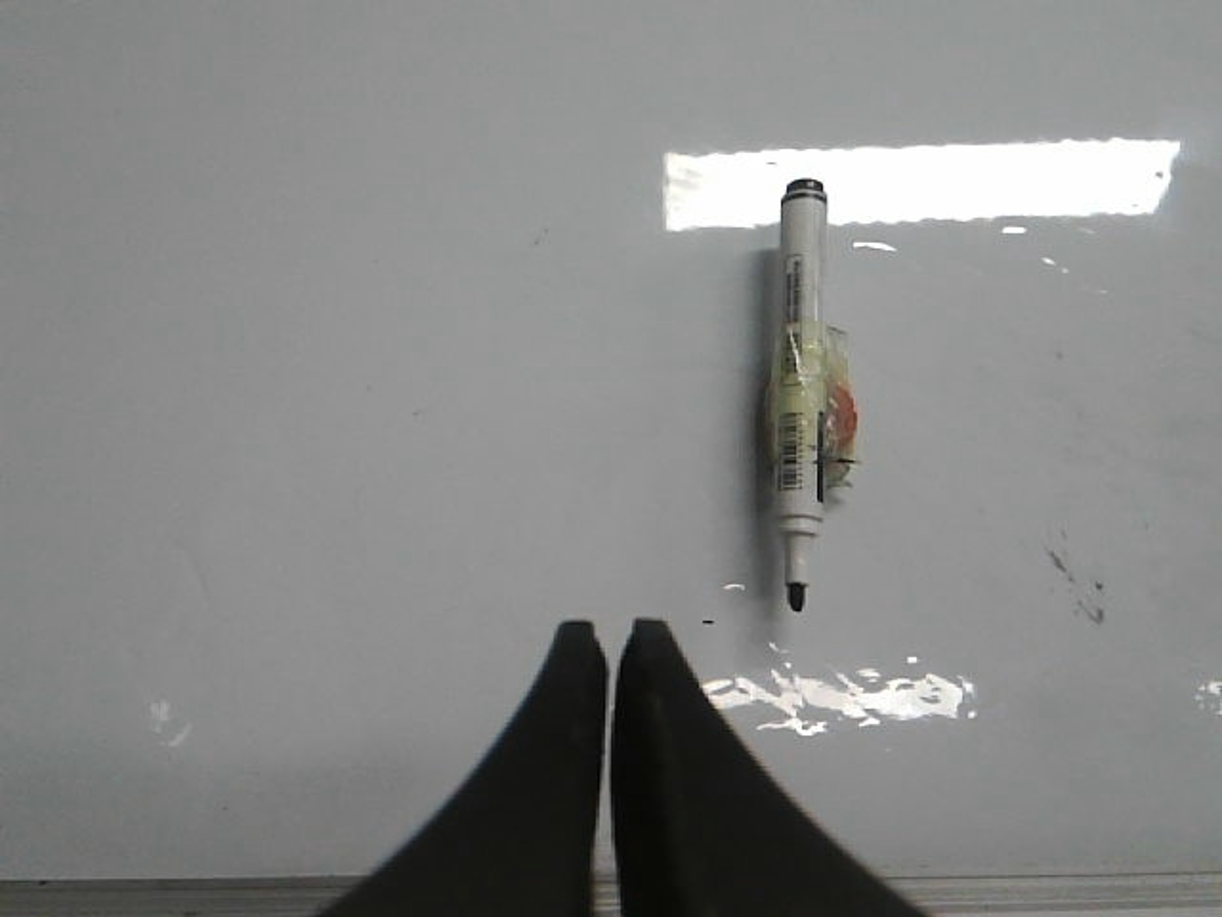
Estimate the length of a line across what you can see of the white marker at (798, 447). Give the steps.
Actual span ≈ 13.5 cm
Opposite edges: (798, 180), (798, 610)
Span in the image = 610 - 180 = 430 px
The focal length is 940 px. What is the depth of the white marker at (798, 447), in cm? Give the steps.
Depth = focal length × actual span / span in the image = 940 × 13.5 / 430 = 29.5 cm
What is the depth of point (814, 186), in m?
0.30
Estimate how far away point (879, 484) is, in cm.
29.7
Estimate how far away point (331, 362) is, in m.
0.30
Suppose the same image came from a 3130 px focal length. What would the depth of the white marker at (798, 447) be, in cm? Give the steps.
Depth = focal length × actual span / span in the image = 3130 × 13.5 / 430 = 98.3 cm
